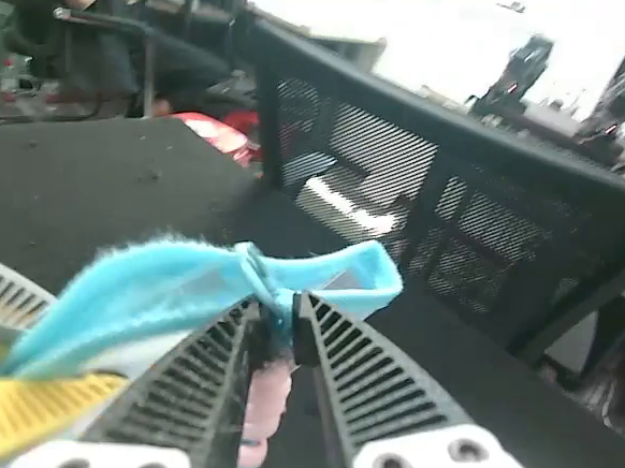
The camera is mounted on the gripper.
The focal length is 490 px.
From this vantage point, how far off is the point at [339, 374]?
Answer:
It's roughly 9.6 centimeters from the lens.
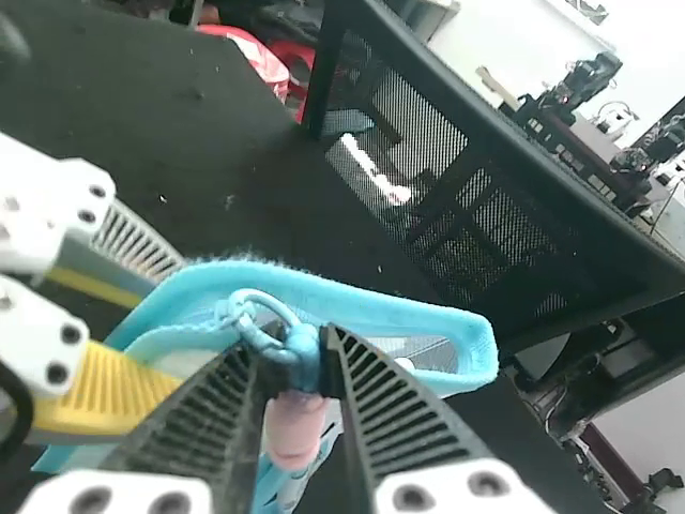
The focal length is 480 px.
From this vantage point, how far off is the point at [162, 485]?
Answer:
It's roughly 7.4 centimeters from the lens.
